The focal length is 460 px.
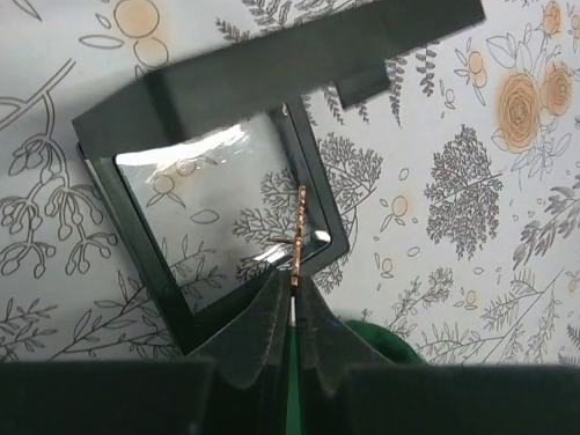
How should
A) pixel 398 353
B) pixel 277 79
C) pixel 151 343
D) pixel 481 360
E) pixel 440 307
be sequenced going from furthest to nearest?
pixel 481 360, pixel 440 307, pixel 398 353, pixel 151 343, pixel 277 79

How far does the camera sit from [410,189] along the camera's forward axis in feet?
0.642

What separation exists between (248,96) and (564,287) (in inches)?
11.27

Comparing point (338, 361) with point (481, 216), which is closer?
point (338, 361)

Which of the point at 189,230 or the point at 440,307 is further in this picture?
the point at 440,307

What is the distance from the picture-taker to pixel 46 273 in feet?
0.400

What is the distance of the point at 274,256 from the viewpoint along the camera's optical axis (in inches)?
6.31

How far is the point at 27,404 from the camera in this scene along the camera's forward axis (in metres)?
0.032

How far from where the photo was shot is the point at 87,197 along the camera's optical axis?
12.5cm

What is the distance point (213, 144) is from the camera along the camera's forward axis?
0.473 ft

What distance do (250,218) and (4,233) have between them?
0.071 metres

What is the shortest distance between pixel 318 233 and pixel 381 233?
3.8 centimetres

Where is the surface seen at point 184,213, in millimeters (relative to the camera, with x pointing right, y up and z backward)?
(-33, 1, -141)

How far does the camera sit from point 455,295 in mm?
220

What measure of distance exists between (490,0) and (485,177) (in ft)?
0.274

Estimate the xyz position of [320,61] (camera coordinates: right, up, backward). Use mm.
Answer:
(5, 24, -71)

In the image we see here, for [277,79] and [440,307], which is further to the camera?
[440,307]

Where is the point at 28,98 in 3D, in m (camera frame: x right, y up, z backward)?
(-0.067, 0.030, -0.116)

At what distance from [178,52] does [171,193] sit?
42 mm

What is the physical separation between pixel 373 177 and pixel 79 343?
120 mm

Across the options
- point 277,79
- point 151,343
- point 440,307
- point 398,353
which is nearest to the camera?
point 277,79

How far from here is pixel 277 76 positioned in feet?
0.223

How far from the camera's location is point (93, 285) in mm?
129
